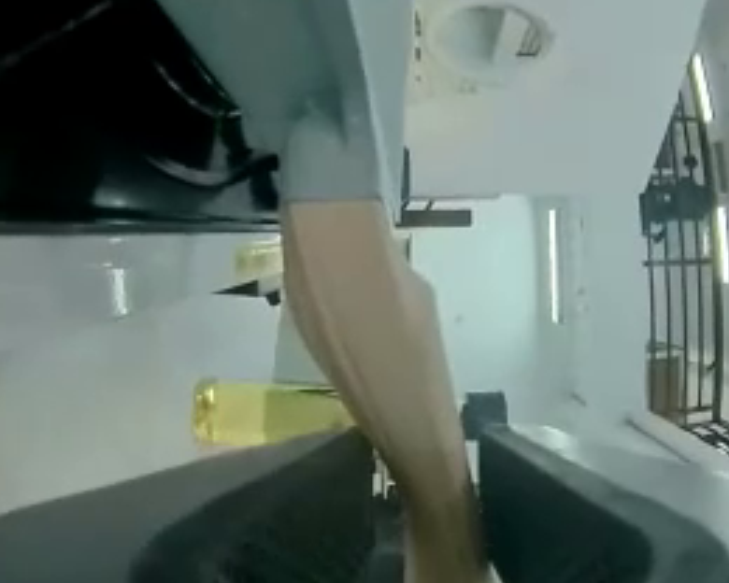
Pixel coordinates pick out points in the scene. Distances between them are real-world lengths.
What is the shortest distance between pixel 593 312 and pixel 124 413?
4.061 metres

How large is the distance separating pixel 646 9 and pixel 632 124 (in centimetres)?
78.4

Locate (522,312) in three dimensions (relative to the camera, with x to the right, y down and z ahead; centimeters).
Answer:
(177.3, 26.8, 458.9)

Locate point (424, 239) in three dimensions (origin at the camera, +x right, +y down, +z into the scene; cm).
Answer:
(66.1, -56.7, 460.5)

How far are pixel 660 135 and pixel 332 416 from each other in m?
2.476

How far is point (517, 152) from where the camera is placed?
198.1 cm

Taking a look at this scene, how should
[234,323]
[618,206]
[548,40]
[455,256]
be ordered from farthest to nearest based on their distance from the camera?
1. [455,256]
2. [618,206]
3. [548,40]
4. [234,323]

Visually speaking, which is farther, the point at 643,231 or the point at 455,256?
the point at 455,256

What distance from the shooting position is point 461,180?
2023mm

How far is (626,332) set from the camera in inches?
136.52

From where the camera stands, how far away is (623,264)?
3448 millimetres

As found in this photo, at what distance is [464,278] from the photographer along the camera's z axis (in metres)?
4.615

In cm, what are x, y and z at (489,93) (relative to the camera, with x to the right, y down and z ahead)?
(63.4, -101.5, 196.1)

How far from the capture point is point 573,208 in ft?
13.689

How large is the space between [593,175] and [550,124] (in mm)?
351

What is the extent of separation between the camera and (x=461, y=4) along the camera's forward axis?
6.401ft

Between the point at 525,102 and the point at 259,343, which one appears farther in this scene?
the point at 525,102

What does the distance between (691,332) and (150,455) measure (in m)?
4.669

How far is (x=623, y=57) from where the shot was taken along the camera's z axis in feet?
6.110

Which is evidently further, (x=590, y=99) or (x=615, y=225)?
(x=615, y=225)

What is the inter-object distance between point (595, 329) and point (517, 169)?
233.7cm

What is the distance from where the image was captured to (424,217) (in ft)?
11.632

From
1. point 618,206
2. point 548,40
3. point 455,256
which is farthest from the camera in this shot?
point 455,256
